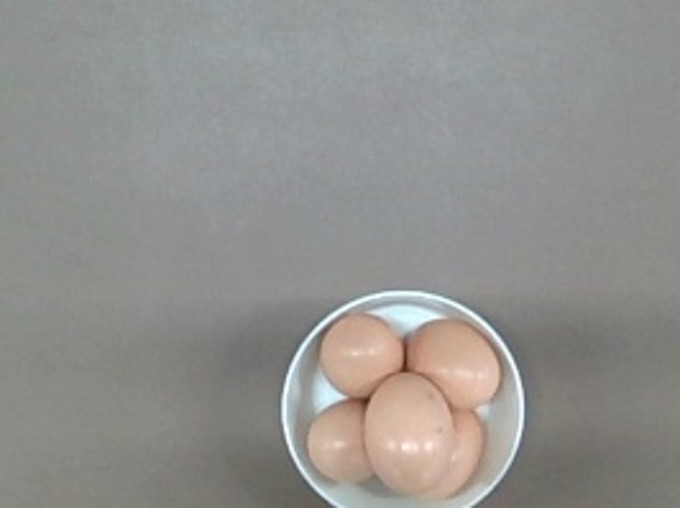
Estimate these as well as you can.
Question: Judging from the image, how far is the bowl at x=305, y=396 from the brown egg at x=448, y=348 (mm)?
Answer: It comes to 79 mm.

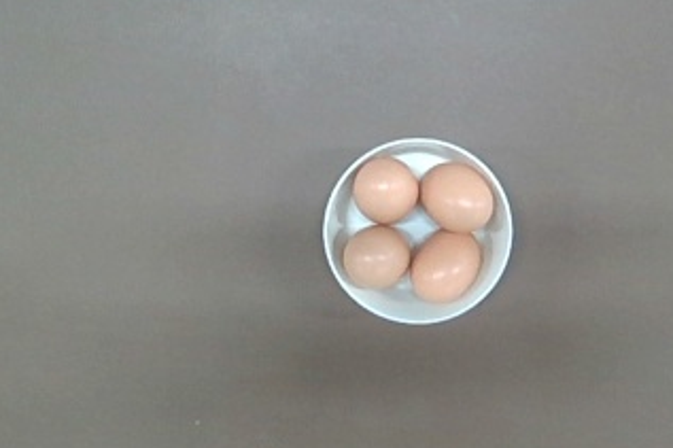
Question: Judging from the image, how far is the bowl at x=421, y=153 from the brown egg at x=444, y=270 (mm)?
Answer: It comes to 80 mm.

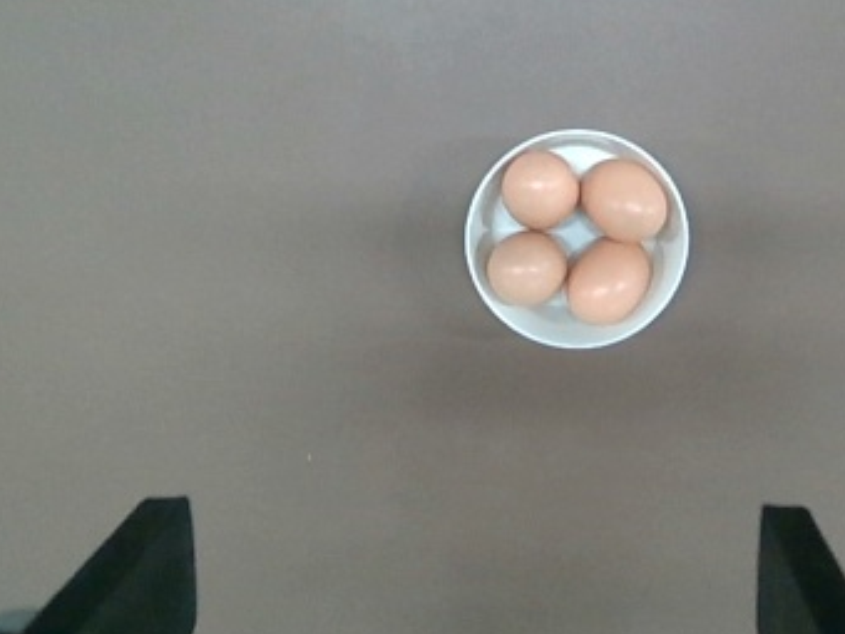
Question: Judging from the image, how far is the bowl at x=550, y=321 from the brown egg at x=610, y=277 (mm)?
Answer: It comes to 43 mm.

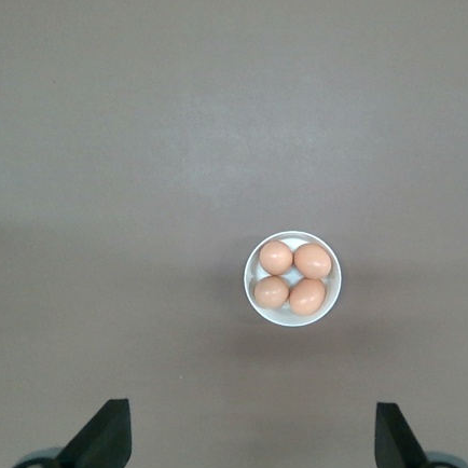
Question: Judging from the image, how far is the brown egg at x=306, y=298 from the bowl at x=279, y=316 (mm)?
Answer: It comes to 43 mm.

